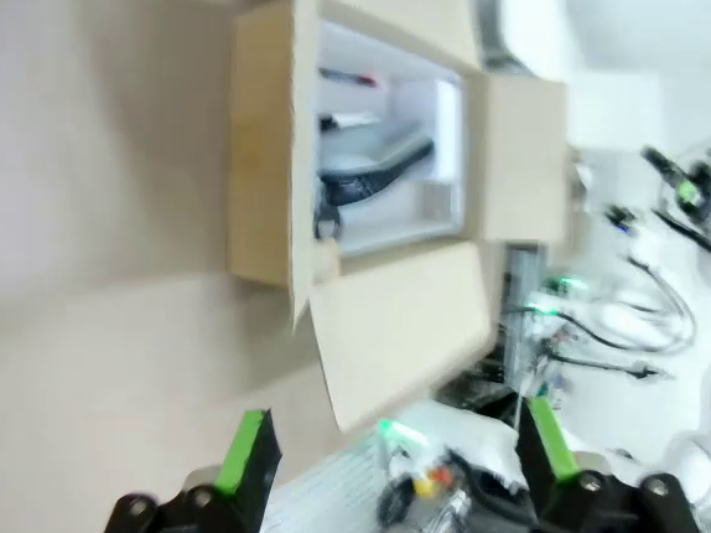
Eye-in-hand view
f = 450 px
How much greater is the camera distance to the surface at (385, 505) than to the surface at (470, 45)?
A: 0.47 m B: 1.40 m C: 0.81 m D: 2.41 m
A

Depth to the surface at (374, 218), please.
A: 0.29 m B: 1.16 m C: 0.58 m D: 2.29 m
C

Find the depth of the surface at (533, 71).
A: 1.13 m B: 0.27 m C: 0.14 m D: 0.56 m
A

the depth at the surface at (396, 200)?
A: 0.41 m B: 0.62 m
B

